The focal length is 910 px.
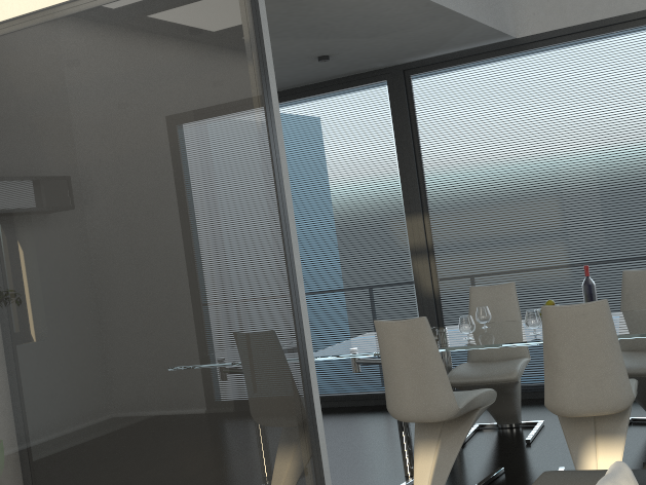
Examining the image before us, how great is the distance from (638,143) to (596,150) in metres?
0.30

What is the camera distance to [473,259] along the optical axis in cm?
701

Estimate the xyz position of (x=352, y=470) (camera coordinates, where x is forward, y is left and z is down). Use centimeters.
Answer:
(556, -18, 139)

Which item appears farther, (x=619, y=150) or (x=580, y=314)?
(x=619, y=150)

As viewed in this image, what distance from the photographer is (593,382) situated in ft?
14.1

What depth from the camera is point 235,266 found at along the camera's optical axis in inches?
138

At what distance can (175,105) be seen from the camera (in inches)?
130

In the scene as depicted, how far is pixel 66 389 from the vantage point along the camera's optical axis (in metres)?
2.71

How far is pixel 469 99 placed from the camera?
6.93 m

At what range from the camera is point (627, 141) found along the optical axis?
20.9 ft

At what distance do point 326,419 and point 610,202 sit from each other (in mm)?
2758

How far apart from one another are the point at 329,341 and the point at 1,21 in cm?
529

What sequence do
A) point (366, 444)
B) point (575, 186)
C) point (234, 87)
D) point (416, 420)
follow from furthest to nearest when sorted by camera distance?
point (575, 186)
point (366, 444)
point (416, 420)
point (234, 87)

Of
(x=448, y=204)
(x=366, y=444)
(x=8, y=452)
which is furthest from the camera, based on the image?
(x=448, y=204)

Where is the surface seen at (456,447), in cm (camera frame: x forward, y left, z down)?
(482, -71, 109)

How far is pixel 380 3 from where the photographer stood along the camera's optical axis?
16.9ft

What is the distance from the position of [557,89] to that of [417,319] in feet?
9.10

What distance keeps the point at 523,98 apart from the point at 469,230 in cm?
109

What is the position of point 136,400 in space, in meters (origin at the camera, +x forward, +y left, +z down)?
(2.95, 0.59, 0.50)

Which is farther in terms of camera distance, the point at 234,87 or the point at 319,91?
the point at 319,91

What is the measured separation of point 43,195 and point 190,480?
110cm

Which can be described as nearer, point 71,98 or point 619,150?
point 71,98

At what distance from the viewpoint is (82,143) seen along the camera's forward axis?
2.88 m
